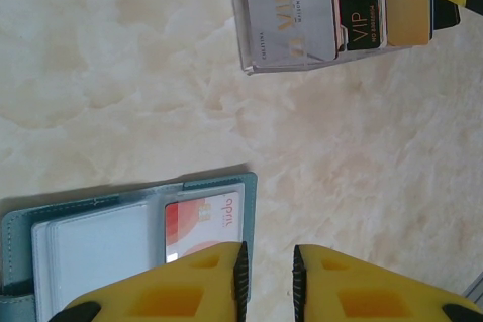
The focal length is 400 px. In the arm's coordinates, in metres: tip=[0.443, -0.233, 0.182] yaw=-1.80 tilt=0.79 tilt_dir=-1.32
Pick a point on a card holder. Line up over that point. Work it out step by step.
Card holder: pixel (13, 300)
Spot straight below the gripper: (70, 152)
Gap right in the picture ≈ -0.033 m
Gap up in the picture ≈ -0.068 m
Picture right, in the arm's axes = (cos(yaw), sin(yaw)) = (cos(-1.80), sin(-1.80)) = (-0.227, -0.974)
Picture up, in the arm's axes = (-sin(yaw), cos(yaw)) = (0.974, -0.227)
Move = gap right * picture right + gap up * picture up = -0.033 * (-0.227, -0.974) + (-0.068) * (0.974, -0.227) = (-0.059, 0.048) m
Target = tip + move = (0.443, -0.233) + (-0.059, 0.048) = (0.384, -0.185) m
Distance to move = sqrt((-0.059)^2 + 0.048^2) = 0.076 m
Lined up to begin with (within 0.02 m)? 0.076 >= 0.02, so no
